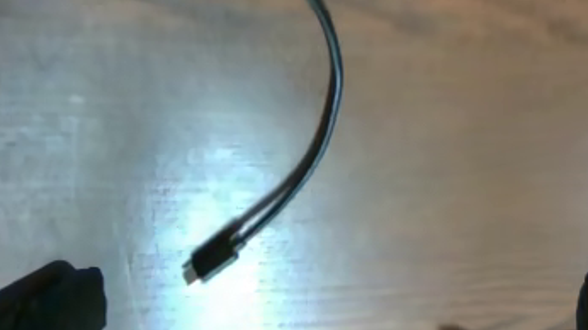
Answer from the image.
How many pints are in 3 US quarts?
There are 6 US pints in 3 US quarts.

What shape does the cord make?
It makes a smooth, open curve.

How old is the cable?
The photo can't show how old the cable is.

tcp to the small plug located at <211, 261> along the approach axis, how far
Around 0.131 m forward.

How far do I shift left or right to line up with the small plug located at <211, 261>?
0.063 m to the left to line up with the small plug located at <211, 261>.

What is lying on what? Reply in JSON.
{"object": "black cable", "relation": "on", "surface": "brown wood-grain surface"}

